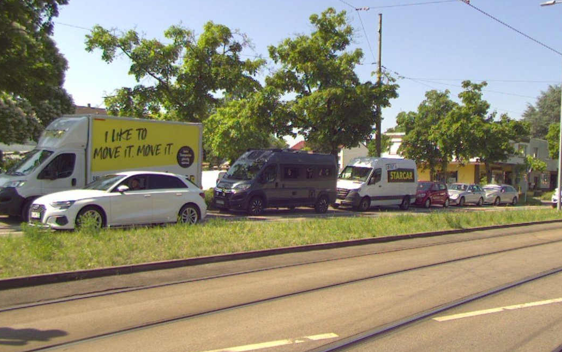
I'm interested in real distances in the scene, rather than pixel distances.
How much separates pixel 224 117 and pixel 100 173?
39786 millimetres

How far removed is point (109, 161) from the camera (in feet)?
52.2

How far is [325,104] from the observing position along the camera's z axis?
28.2 m

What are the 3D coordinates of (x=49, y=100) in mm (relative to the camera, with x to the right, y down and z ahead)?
(-16992, -5312, 38115)

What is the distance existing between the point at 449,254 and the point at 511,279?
225cm

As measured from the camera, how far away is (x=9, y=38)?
16109mm

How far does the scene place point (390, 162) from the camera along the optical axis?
27281 millimetres

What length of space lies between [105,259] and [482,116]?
4202 cm

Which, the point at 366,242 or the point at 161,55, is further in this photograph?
the point at 161,55

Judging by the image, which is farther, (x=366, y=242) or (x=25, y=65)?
(x=25, y=65)

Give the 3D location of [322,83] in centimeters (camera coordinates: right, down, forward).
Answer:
(205, -437, 2617)

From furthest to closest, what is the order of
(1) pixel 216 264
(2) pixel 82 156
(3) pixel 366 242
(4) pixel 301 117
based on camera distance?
(4) pixel 301 117 → (2) pixel 82 156 → (3) pixel 366 242 → (1) pixel 216 264

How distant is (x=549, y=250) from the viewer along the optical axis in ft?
36.4

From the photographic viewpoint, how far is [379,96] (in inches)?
1015

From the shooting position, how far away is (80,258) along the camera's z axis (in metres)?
7.23

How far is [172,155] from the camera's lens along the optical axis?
17.5 metres

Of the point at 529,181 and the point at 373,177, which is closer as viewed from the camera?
the point at 373,177

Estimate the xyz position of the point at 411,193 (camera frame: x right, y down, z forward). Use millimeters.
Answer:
(7036, 917, 28838)

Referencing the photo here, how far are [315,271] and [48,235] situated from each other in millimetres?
4185

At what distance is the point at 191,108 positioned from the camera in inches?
888

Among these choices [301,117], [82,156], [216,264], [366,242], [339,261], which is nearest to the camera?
[216,264]

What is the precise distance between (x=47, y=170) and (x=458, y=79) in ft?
119

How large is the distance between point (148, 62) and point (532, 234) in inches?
596
